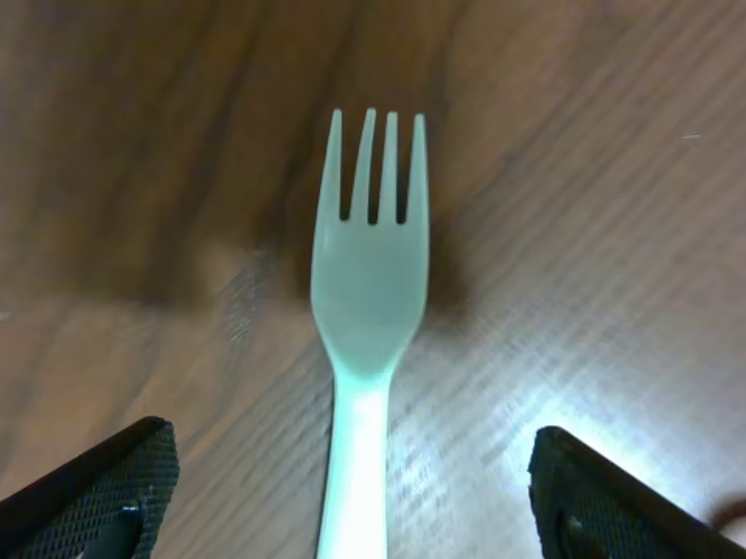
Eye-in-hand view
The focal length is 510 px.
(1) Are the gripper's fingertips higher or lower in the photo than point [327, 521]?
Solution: The gripper's fingertips are higher in the photo.
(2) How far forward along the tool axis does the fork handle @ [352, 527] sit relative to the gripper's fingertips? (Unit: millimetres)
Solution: 22 millimetres forward.
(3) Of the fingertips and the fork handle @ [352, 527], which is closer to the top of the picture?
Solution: The fingertips are closer to the top edge than the fork handle @ [352, 527].
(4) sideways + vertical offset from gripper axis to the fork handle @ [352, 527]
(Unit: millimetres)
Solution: 1 millimetre right; 44 millimetres down.
